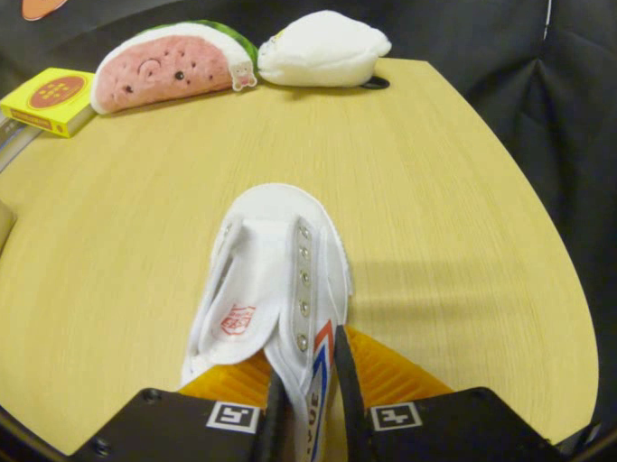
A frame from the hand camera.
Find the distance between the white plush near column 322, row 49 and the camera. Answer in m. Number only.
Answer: 0.317
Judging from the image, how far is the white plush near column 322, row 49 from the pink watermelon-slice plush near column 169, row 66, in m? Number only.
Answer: 0.232
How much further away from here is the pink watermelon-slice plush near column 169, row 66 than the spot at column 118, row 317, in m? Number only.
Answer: 0.148
